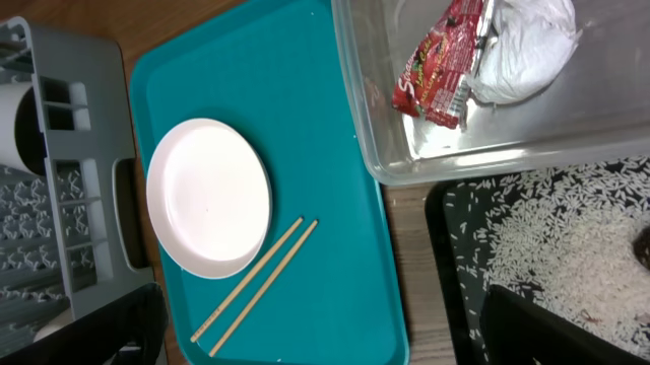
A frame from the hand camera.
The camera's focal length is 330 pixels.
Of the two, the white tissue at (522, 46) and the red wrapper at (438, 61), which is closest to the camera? The white tissue.
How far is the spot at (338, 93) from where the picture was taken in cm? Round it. 33 cm.
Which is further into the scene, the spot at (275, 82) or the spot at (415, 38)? The spot at (275, 82).
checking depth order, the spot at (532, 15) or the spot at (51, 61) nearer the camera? The spot at (532, 15).
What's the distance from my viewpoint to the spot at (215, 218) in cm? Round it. 40 cm.
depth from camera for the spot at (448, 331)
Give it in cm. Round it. 30 cm.
